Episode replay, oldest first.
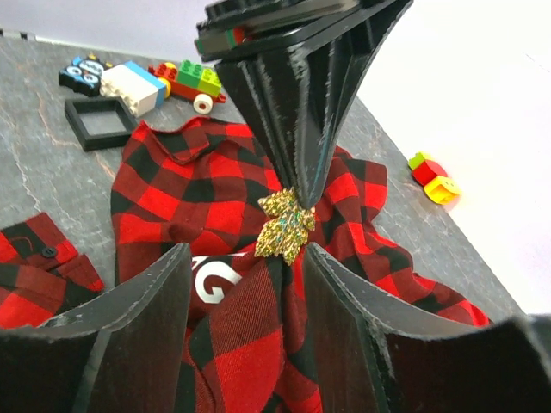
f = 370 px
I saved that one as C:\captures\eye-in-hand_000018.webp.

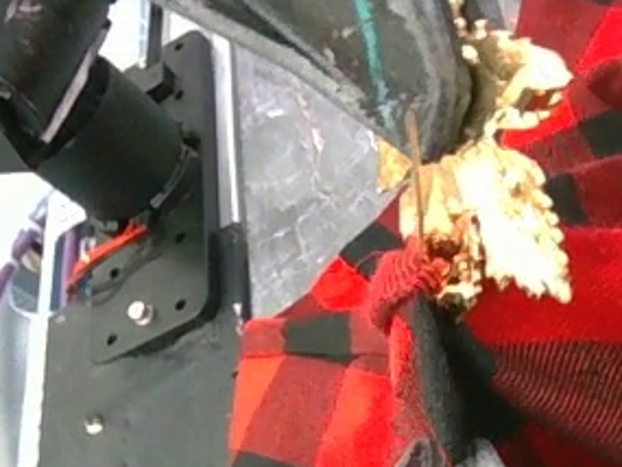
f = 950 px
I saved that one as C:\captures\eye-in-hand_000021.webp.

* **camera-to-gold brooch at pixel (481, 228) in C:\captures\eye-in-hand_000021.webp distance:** 12.9cm.
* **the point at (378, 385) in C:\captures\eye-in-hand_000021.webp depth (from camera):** 32.2cm.
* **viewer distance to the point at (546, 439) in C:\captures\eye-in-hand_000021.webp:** 15.8cm.
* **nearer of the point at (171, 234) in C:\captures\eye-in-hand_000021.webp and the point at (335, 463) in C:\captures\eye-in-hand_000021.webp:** The point at (335, 463) in C:\captures\eye-in-hand_000021.webp.
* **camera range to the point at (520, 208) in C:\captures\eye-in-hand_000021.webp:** 12.4cm.
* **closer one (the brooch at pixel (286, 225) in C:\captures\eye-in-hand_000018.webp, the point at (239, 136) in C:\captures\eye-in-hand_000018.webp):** The brooch at pixel (286, 225) in C:\captures\eye-in-hand_000018.webp.
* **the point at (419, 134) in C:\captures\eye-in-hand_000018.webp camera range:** 74.2cm.
